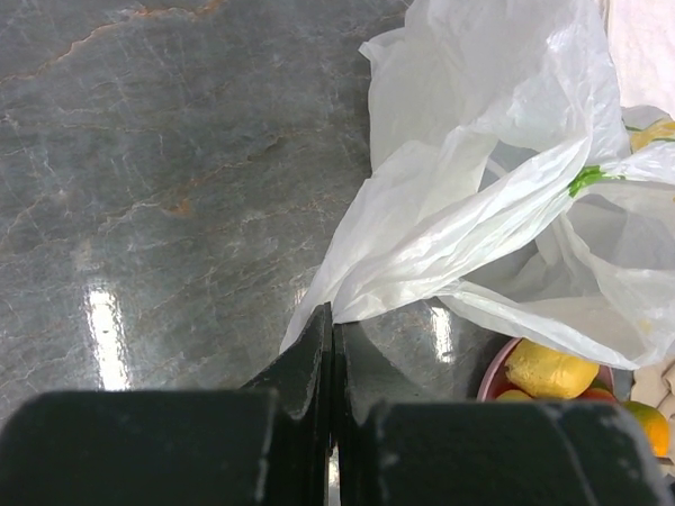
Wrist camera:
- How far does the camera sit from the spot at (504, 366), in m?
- I'd say 0.441m.
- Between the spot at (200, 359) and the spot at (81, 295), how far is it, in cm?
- Around 10.1cm.
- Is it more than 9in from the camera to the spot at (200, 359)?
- Yes
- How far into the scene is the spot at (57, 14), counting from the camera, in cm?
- Estimated at 31.3cm.
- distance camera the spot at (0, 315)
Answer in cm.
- Its depth is about 30.3cm.
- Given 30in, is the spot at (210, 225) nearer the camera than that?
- Yes
